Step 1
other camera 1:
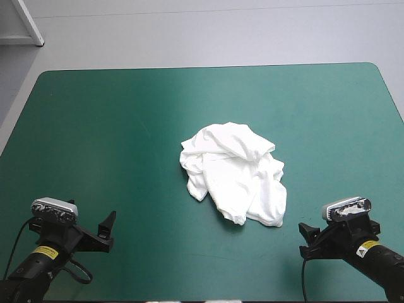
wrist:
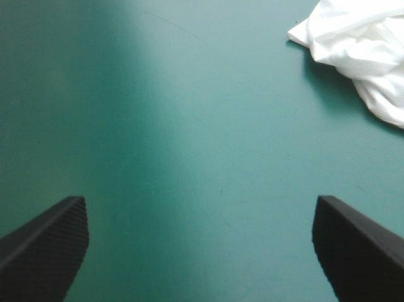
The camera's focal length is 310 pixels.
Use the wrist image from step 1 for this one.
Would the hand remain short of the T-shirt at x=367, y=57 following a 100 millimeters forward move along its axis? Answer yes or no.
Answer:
yes
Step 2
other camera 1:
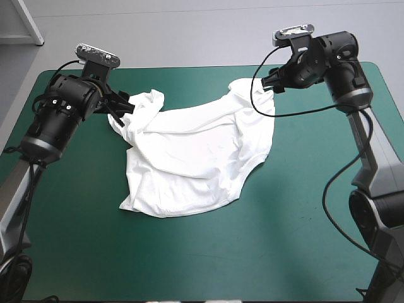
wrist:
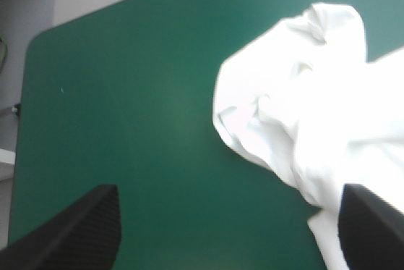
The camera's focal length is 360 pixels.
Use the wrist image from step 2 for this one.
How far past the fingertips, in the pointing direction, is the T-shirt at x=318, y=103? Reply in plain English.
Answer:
That'd be 245 millimeters.
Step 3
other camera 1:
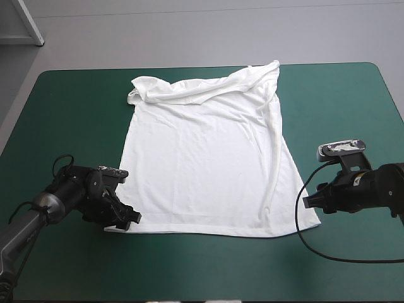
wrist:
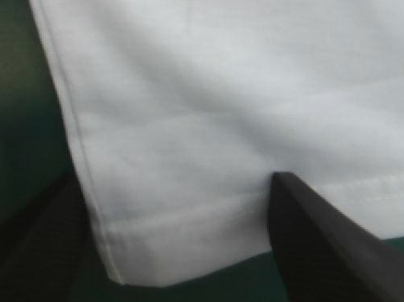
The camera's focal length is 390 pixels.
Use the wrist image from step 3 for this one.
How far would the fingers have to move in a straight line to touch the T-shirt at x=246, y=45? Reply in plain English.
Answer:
About 50 millimeters straight-line.
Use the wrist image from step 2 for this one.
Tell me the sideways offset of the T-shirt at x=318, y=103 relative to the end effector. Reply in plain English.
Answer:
For the T-shirt at x=318, y=103: 92 millimeters to the right.
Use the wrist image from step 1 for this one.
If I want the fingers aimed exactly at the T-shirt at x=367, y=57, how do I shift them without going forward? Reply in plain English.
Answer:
It needs 163 millimeters to the right and 35 millimeters up.
